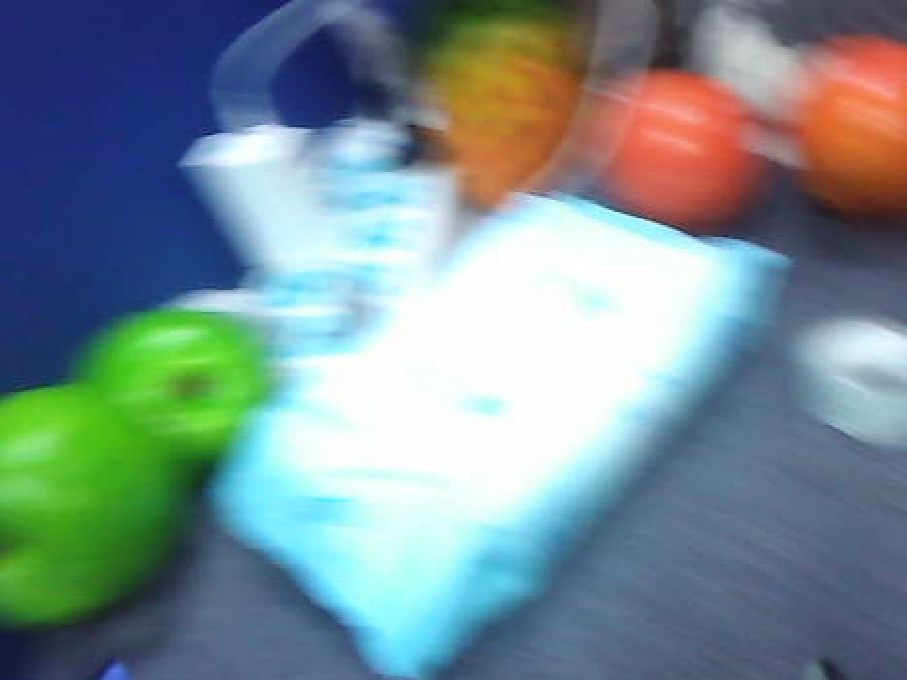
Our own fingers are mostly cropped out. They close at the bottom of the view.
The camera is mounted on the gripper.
What is the projected distance from the fingertips to the pineapple near (498, 49) along the approach direction? Reply in plain English. -> Estimated 41.6 cm.
